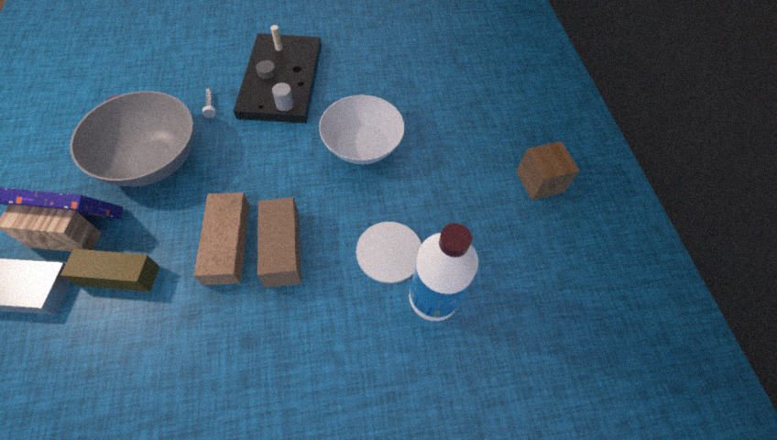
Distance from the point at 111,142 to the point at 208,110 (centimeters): 14.4
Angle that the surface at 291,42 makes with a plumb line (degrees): 90
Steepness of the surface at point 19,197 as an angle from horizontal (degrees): 21
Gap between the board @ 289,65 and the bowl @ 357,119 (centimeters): 4.5
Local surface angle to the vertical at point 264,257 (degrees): 90
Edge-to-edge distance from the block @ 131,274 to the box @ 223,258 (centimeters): 5.9
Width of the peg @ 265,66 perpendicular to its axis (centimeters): 3.0
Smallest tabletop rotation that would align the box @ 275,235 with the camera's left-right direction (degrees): 82
